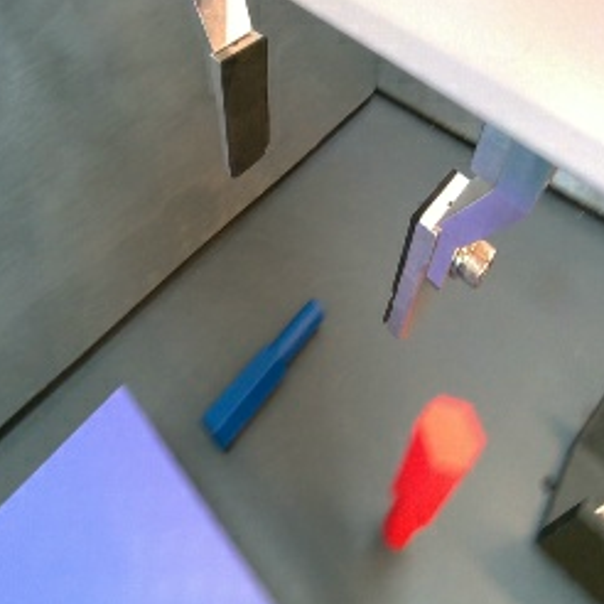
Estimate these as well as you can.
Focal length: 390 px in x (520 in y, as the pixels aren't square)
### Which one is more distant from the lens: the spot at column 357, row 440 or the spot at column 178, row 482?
the spot at column 357, row 440

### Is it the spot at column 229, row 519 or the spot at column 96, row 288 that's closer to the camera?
the spot at column 229, row 519

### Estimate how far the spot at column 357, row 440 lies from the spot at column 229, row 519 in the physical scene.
0.086 m

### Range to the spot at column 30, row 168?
0.249 m

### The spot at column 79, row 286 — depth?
0.266 m

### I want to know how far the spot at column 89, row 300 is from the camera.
0.269 m

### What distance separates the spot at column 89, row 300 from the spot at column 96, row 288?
0.008 m

